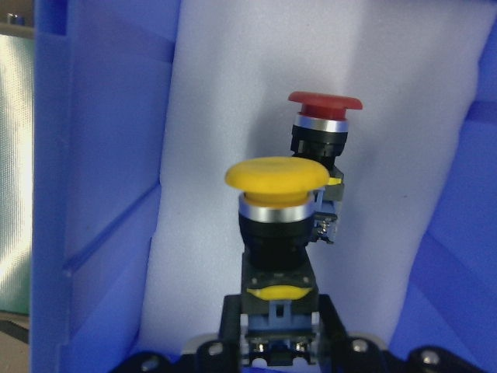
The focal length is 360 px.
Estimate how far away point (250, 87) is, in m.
0.222
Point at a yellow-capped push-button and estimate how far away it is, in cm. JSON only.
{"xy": [280, 182], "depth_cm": 13.1}
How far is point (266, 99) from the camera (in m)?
0.224
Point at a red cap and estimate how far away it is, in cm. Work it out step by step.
Position in the image: (318, 105)
Edges: (323, 118), (326, 95)
Apparent size = sqrt((326 - 323)**2 + (118 - 95)**2) = 23 px
Actual size ~ 1.2 cm
Distance = focal length * actual size / apparent size = 360 * 1.2 / 23 = 18.8 cm
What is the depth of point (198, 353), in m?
0.110
